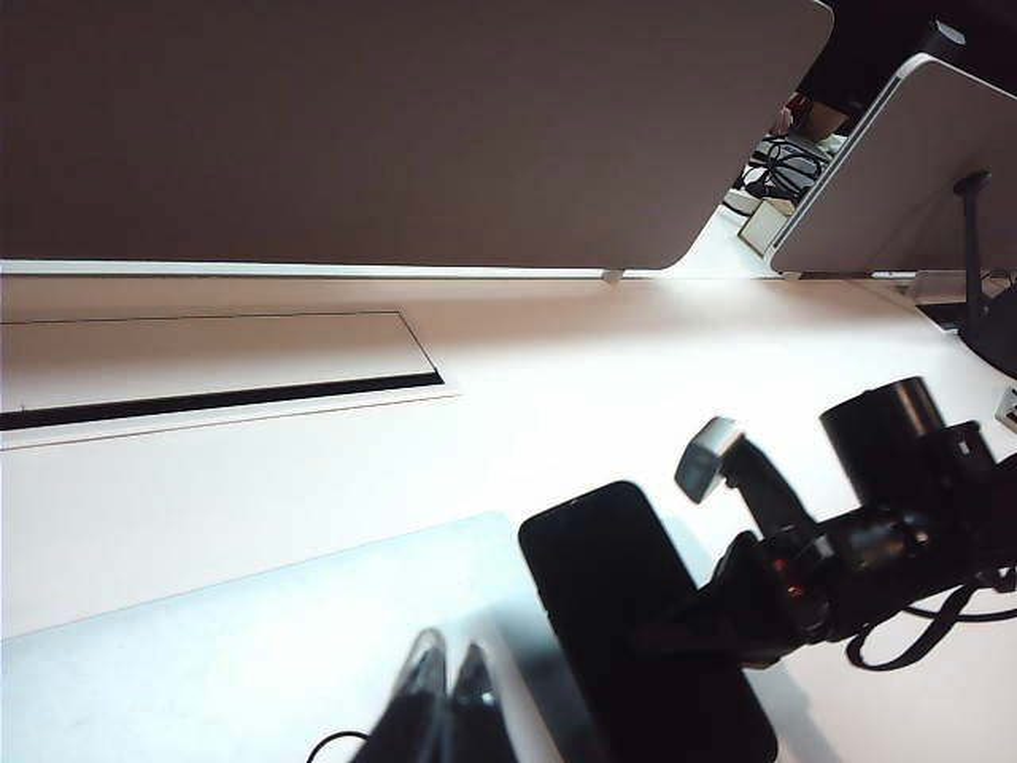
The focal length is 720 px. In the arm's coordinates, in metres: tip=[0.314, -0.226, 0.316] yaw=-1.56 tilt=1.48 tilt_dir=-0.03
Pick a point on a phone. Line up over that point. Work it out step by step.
Phone: pixel (601, 557)
Where the gripper would land: below the picture
Error right in the picture ≈ 0.130 m
Error up in the picture ≈ 0.224 m
Picture right, in the arm's axes = (cos(yaw), sin(yaw)) = (cos(-1.56), sin(-1.56)) = (0.011, -1.000)
Picture up, in the arm's axes = (-sin(yaw), cos(yaw)) = (1.000, 0.011)
Move = error right × picture right + error up × picture up = 0.130 × (0.011, -1.000) + 0.224 × (1.000, 0.011) = (0.225, -0.128) m
Target = tip + move = (0.314, -0.226) + (0.225, -0.128) = (0.539, -0.354) m
Distance to move = √(0.225² + (-0.128)²) = 0.259 m
Lined up before the move (within 0.02 m)? 0.259 ≥ 0.02, so no
